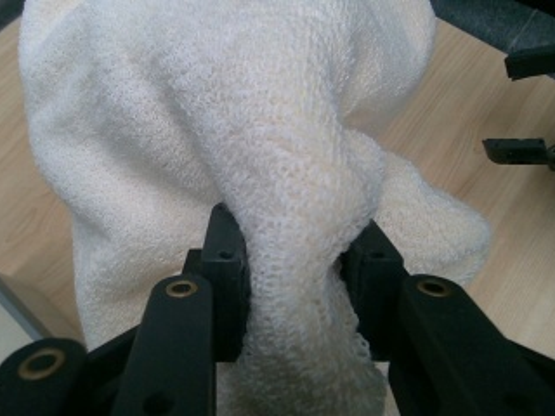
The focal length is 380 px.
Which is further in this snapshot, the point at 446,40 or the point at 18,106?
the point at 446,40

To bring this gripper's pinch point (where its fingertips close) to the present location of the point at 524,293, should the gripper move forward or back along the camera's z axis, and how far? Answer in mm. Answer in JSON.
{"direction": "forward", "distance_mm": 205}

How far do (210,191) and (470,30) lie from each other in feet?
4.444

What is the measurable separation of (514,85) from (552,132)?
0.187 ft

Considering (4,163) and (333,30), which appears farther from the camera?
(4,163)

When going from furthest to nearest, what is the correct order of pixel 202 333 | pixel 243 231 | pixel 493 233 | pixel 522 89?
1. pixel 522 89
2. pixel 493 233
3. pixel 243 231
4. pixel 202 333

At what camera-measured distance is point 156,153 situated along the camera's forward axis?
9.6 cm

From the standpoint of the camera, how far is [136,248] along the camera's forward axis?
0.110m

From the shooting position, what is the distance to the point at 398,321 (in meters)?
0.079

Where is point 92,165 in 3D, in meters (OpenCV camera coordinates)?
(-0.058, -0.013, 0.114)

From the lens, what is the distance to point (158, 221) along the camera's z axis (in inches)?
4.33

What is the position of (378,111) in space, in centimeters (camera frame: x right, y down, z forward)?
(3.7, -3.5, 14.1)

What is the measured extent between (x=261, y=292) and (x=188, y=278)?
0.052 feet

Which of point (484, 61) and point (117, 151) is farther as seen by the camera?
point (484, 61)

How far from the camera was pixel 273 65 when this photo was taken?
84 mm

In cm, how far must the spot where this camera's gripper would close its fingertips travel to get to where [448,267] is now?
5.1

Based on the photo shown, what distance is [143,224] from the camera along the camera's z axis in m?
0.109

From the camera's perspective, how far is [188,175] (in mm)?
100

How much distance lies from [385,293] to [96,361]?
0.057m

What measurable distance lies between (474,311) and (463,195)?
308 millimetres

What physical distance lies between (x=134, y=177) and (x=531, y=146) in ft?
0.958

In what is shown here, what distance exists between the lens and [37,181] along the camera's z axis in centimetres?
32.3

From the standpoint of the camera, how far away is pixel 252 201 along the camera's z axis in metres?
0.085

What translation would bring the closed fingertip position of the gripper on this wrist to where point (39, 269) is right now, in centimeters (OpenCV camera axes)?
(-20.0, 4.4, 18.5)

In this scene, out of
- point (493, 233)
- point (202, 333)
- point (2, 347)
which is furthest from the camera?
point (493, 233)

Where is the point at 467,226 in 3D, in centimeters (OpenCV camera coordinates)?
(5.9, 0.6, 12.2)

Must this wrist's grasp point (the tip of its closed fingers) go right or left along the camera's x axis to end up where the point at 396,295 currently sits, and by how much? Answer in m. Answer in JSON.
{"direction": "right", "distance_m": 0.025}
